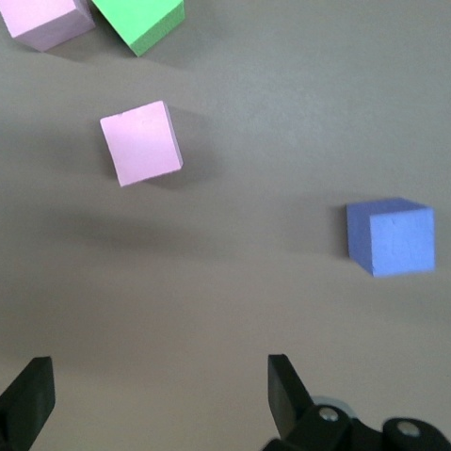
image from the wrist: is it up or down to get on the pink block at (x=140, y=136) up
Checking alignment with the green block at (x=142, y=23): does the arm go left or right? left
What vertical correction in the tool frame aligns the tool tip with the green block at (x=142, y=23)? A rough figure will do. up by 213 millimetres
Quick check: fingertips to the pink block at (x=140, y=136), along the approach axis, how far? A rough figure will do. about 183 millimetres
left or right to line up w/ the pink block at (x=140, y=136)? left
